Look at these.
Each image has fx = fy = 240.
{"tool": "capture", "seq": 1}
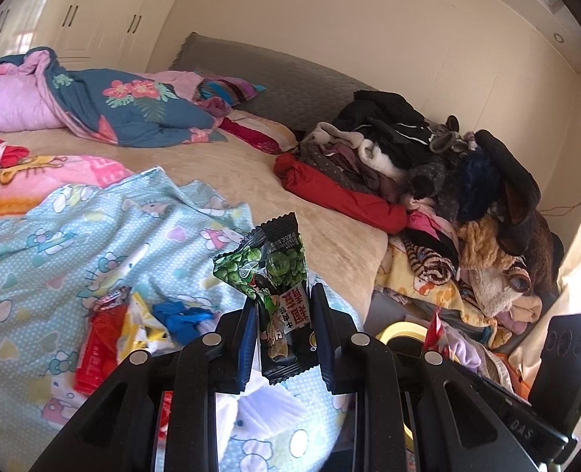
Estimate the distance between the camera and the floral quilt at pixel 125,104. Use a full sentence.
Seen from the camera, the floral quilt at pixel 125,104 lies at a depth of 22.7 inches.
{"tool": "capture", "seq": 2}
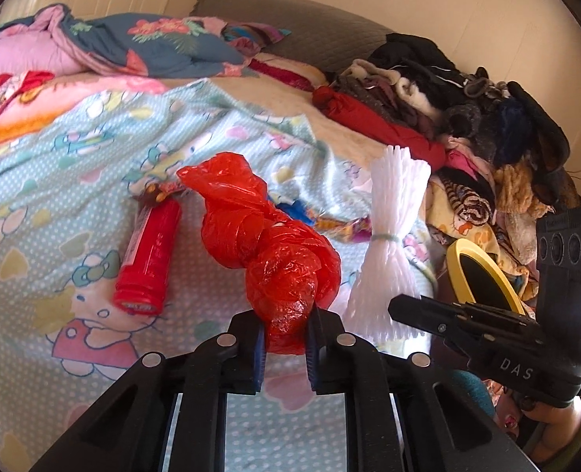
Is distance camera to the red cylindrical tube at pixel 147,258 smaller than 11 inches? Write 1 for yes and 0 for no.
1
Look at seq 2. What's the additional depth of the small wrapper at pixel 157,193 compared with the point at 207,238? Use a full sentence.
Depth-wise, the small wrapper at pixel 157,193 exceeds the point at 207,238 by 1.5 inches.
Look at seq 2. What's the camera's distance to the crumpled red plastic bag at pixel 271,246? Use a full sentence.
The camera sees the crumpled red plastic bag at pixel 271,246 at a depth of 4.2 inches.
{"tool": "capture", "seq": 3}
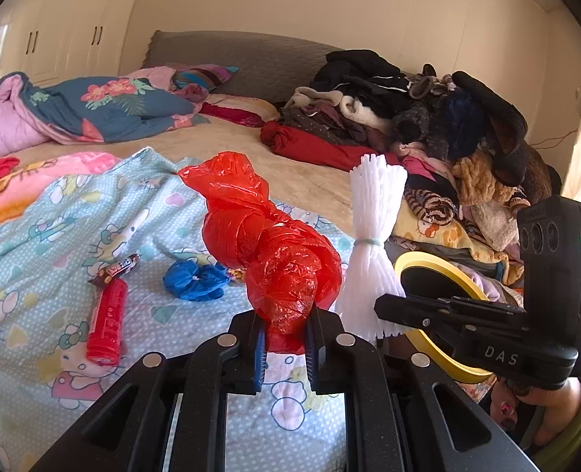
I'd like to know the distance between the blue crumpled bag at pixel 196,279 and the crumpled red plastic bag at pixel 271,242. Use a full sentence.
The segment joining the blue crumpled bag at pixel 196,279 and the crumpled red plastic bag at pixel 271,242 has a length of 7.0 inches.
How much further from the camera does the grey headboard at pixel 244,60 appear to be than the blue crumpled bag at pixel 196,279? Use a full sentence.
The extra depth of the grey headboard at pixel 244,60 over the blue crumpled bag at pixel 196,279 is 41.3 inches.
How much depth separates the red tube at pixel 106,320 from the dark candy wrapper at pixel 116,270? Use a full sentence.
The difference in camera distance, the dark candy wrapper at pixel 116,270 minus the red tube at pixel 106,320, is 1.6 inches.
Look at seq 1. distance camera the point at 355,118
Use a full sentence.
Measured from the camera, the point at 355,118 is 38.7 inches away.
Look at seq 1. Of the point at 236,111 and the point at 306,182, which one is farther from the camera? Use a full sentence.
Ranking the point at 306,182 and the point at 236,111 by depth, the farther comes out as the point at 236,111.
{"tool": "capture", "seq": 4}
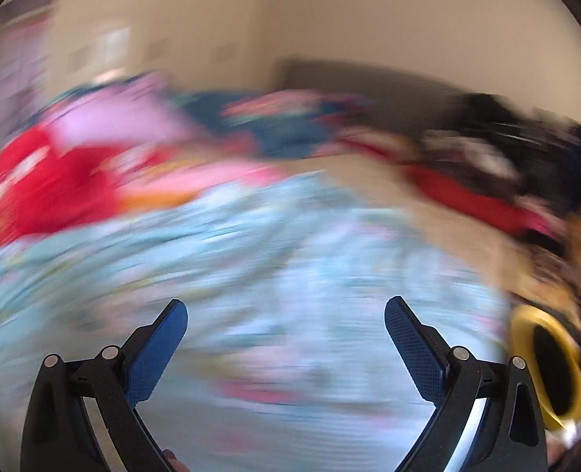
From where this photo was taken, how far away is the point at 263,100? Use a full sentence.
The point at 263,100 has a depth from the camera of 35.1 inches.
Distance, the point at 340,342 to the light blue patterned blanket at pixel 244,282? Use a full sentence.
Taking depth into account, the point at 340,342 and the light blue patterned blanket at pixel 244,282 are 5.3 inches apart.
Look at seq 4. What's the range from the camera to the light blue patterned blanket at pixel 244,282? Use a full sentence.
The image puts the light blue patterned blanket at pixel 244,282 at a depth of 11.3 inches.
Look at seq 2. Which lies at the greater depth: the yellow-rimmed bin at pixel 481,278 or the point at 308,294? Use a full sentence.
As for the yellow-rimmed bin at pixel 481,278 and the point at 308,294, the farther away is the yellow-rimmed bin at pixel 481,278.
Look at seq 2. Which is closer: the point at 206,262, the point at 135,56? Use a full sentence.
The point at 206,262 and the point at 135,56 differ in depth, and the closer of them is the point at 206,262.
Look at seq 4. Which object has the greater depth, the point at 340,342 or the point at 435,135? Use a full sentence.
Ranking the point at 340,342 and the point at 435,135 by depth, the farther comes out as the point at 435,135.
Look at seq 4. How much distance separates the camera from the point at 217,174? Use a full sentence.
Along the camera's viewing axis, the point at 217,174 is 19.5 inches out.
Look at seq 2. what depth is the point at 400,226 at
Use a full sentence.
The point at 400,226 lies at roughly 6.3 inches from the camera.
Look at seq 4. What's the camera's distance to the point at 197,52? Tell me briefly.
The camera depth at the point at 197,52 is 75.9 inches.
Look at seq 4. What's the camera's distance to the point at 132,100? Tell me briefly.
The point at 132,100 sits 30.7 inches from the camera.
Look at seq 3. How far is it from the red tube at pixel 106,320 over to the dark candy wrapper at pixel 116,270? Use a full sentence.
A straight line from the red tube at pixel 106,320 to the dark candy wrapper at pixel 116,270 would be 2.3 inches long.
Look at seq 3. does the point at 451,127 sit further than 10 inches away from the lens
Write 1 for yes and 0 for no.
1
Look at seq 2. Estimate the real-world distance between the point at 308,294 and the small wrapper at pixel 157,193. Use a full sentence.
distance from the point at 308,294 to the small wrapper at pixel 157,193 is roughly 5.5 inches
